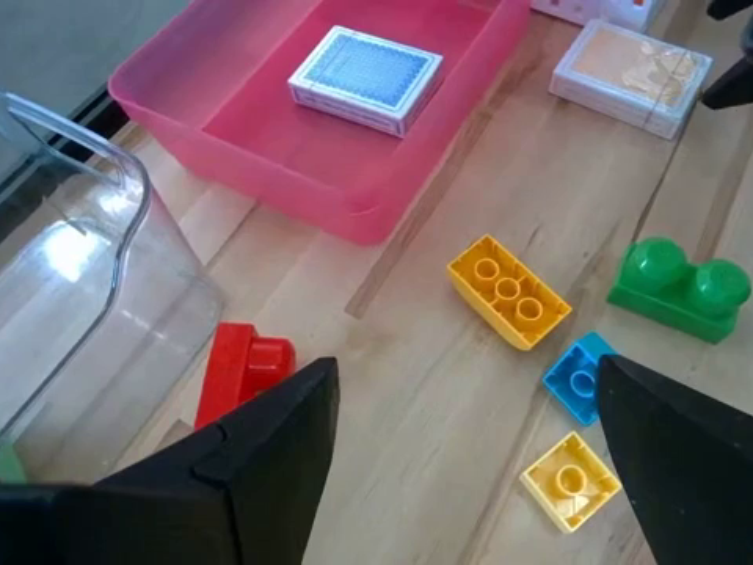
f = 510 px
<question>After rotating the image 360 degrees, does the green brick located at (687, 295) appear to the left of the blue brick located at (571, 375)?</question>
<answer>No</answer>
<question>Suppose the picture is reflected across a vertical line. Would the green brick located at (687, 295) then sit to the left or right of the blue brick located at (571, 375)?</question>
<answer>Left</answer>
